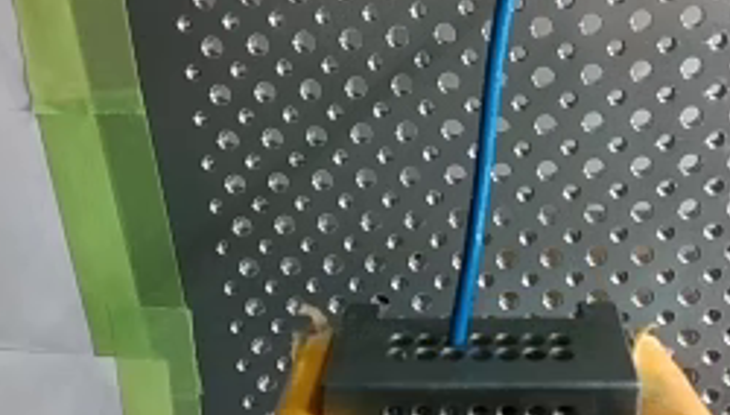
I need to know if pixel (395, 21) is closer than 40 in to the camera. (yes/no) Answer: yes
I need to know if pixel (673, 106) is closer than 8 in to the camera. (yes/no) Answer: no
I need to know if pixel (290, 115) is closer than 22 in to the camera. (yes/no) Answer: yes
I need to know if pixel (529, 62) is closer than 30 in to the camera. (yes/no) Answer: yes
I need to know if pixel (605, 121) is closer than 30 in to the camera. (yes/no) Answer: yes
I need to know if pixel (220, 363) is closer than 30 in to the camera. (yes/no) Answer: yes
